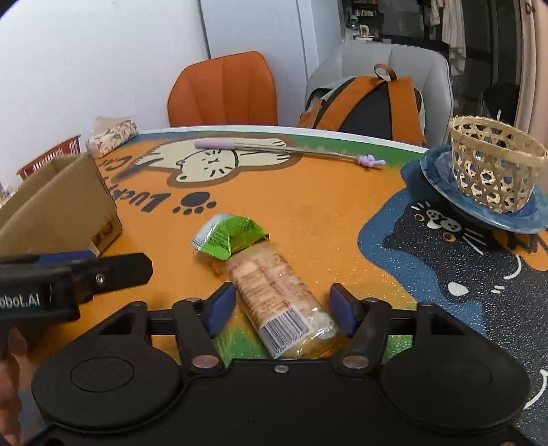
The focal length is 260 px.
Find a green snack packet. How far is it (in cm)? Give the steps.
Pixel: (233, 235)
Edge pixels: (195, 250), (253, 221)
Span in the image = sqrt((253 - 195)^2 + (250 - 221)^2) = 65 px
Real span ≈ 5.1 cm
Distance from the camera = focal length * real span / span in the image = 260 * 5.1 / 65 = 20.4 cm
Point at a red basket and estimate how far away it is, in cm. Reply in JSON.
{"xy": [71, 146], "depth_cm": 49.6}
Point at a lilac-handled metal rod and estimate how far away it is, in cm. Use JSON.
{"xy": [274, 148], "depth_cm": 35.0}
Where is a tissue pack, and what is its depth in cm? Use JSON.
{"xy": [111, 136], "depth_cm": 53.3}
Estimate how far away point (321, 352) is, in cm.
11.3
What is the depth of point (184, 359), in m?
0.06
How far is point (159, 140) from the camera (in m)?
0.51
